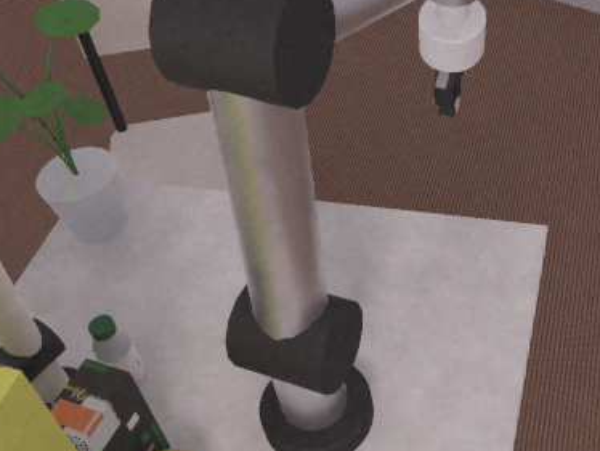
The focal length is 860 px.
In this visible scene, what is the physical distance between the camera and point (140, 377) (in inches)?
43.62

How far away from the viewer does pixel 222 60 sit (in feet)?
2.164

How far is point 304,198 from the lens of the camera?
2.541ft

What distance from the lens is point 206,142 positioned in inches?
86.49

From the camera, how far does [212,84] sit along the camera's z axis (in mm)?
687

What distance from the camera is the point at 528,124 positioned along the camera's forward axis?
107.91 inches

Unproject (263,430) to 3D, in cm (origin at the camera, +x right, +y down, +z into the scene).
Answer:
(-4.1, 24.1, 101.3)

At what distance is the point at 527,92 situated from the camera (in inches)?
112.39

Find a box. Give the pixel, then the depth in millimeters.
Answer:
(109, 427), 925 millimeters

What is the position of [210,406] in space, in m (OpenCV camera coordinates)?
(-0.109, 0.225, 1.080)

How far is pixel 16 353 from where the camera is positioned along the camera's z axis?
1007mm
